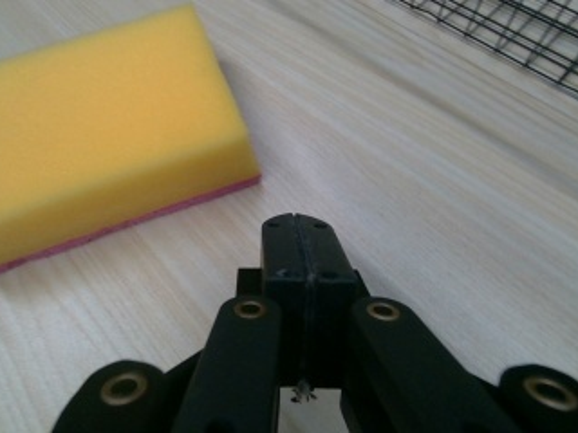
<question>Need depth of the spot at pixel (228, 197) from the camera. Report lengths in mm. A rough figure will do.</question>
<answer>142</answer>
<question>What depth does the camera see the sponge at (71, 136) at? Report lengths in mm. A rough figure will do.</question>
<answer>119</answer>
<question>camera to the spot at pixel (342, 58) longer than camera to the spot at pixel (199, 74)? Answer yes or no.</question>
<answer>yes</answer>
<question>Can you tell if the spot at pixel (398, 112) is more than 84 mm away from the camera? Answer yes or no.</question>
<answer>yes</answer>
